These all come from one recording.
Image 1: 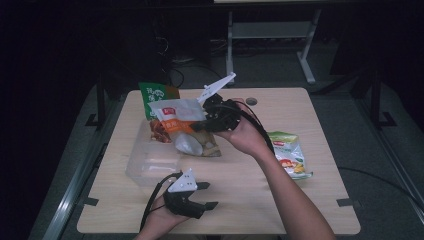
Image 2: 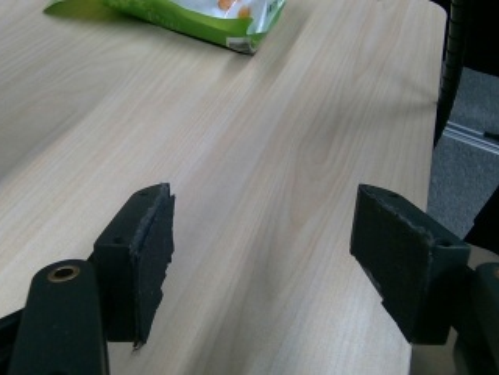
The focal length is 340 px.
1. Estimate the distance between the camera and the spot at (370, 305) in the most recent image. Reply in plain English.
It's 17 centimeters away.
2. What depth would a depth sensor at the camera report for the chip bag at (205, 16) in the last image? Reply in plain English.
26 centimeters, roughly.
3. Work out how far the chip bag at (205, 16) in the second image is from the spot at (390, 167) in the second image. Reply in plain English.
approx 18 centimeters
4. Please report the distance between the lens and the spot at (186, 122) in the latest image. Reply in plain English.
About 23 centimeters.
